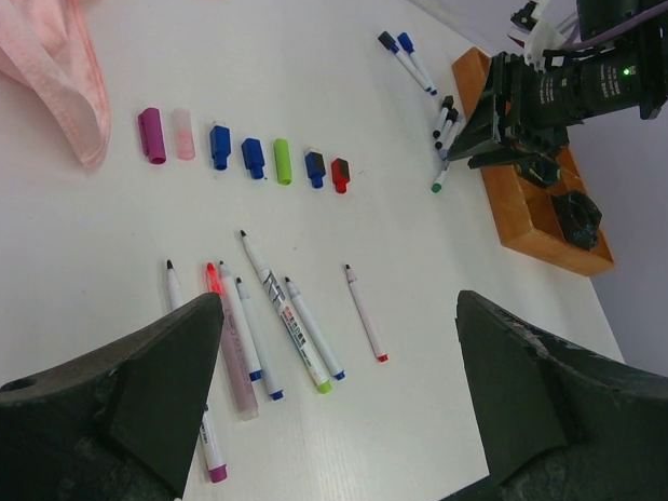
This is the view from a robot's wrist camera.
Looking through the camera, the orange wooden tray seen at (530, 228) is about 53.5 centimetres away.
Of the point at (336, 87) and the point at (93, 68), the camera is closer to the point at (93, 68).
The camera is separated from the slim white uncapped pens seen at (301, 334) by 30.8 centimetres.
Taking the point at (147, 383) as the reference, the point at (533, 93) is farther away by 32.8 centimetres.
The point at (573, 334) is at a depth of 59.5 centimetres.
